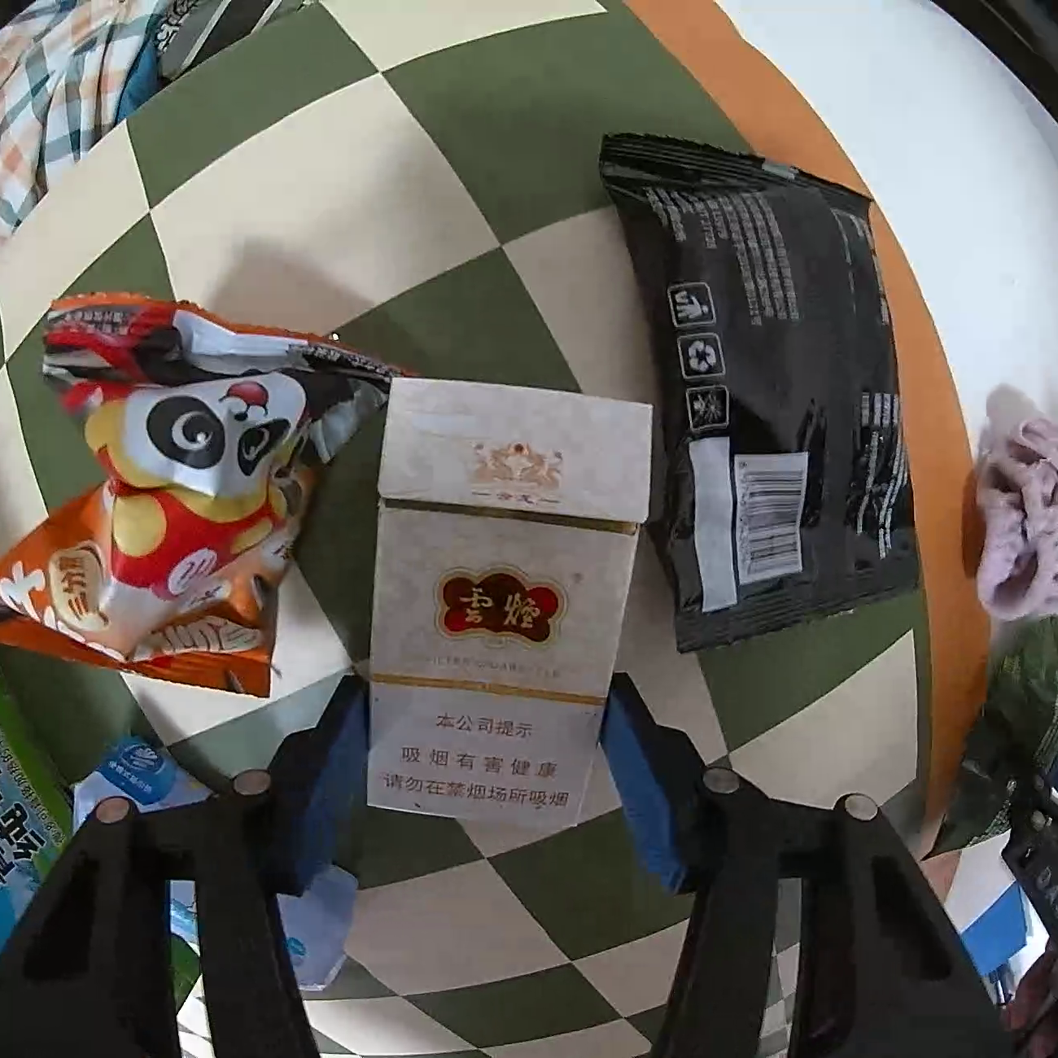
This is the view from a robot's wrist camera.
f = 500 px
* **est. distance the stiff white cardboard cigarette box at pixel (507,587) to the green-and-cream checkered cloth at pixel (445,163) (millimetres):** 100
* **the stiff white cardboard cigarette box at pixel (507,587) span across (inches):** 2.0
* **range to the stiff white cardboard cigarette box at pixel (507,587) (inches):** 4.0
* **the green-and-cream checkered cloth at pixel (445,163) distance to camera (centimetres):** 9.1
